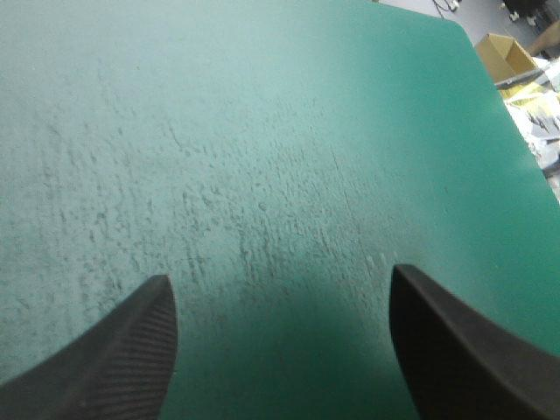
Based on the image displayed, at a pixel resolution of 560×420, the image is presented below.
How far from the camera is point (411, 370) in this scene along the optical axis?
4.12 inches

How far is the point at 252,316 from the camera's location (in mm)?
365

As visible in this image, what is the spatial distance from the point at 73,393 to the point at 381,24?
0.72 m

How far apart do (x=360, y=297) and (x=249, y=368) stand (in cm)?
14.1

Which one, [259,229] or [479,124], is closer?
[259,229]

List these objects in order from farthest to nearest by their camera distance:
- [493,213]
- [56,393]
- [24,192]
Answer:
[493,213] > [24,192] > [56,393]

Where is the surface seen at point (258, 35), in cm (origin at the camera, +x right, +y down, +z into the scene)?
(-2.2, -18.5, 52.4)

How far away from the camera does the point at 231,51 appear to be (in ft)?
1.60

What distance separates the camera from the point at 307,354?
37.7cm

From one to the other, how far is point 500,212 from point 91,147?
561mm

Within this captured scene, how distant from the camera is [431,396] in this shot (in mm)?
94

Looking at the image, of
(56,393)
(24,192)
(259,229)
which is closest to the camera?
(56,393)

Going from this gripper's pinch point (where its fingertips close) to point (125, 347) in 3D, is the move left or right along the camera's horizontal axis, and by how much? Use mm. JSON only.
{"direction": "left", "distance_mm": 31}

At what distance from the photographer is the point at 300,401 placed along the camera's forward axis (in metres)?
0.36

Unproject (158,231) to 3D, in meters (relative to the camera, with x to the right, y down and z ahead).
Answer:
(-0.096, 0.035, 0.354)

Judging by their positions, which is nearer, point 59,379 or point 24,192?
point 59,379

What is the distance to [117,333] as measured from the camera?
0.09m

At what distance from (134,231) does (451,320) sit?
297 mm

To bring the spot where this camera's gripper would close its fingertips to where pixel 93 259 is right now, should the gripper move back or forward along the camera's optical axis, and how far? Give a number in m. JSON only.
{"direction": "forward", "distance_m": 0.199}

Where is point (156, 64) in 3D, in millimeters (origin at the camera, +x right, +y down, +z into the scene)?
(-118, -122, 425)

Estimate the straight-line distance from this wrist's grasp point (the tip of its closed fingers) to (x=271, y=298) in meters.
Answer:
0.27

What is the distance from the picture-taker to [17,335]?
27.8 cm

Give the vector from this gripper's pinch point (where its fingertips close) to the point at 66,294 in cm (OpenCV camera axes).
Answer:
(-14.7, 4.2, 18.1)

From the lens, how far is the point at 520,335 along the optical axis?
0.54 m

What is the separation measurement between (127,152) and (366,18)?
46.6cm

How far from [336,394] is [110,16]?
406 mm
